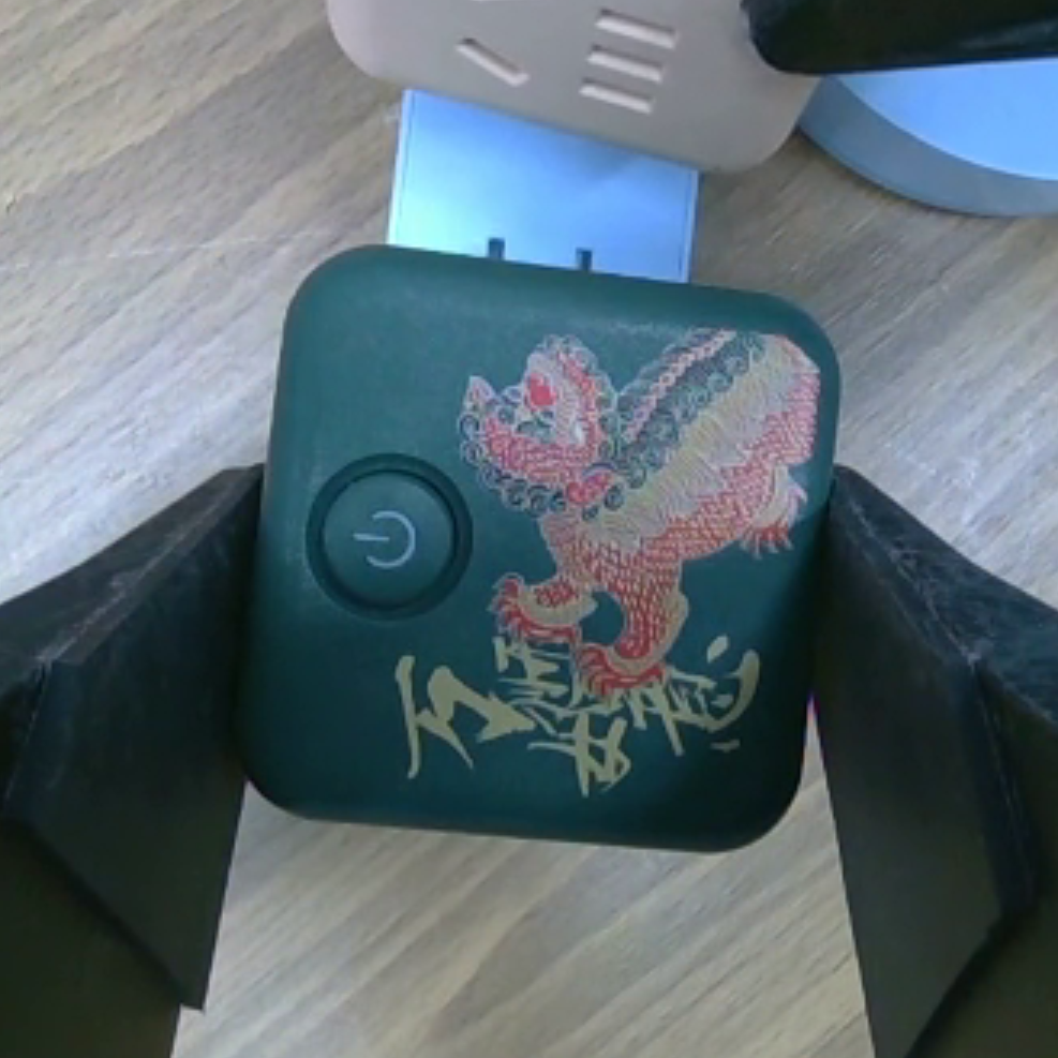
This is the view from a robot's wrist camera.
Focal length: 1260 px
Question: What would you say the width of the dark green adapter cube is?
Answer: I'd say 54 millimetres.

